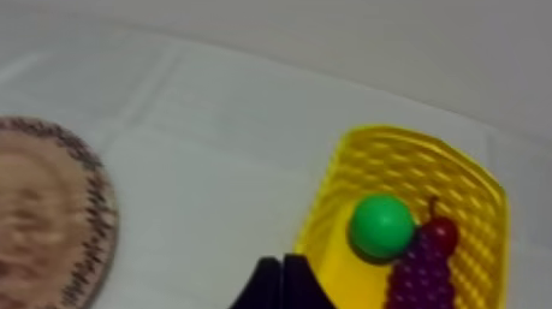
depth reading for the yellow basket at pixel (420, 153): 18.2 inches
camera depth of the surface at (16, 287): 15.2 inches
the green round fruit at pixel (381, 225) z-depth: 17.2 inches
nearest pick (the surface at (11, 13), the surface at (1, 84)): the surface at (1, 84)
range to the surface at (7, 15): 26.4 inches
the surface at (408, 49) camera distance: 24.5 inches
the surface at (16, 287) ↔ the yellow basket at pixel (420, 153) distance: 16.7 inches
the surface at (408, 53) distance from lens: 24.7 inches
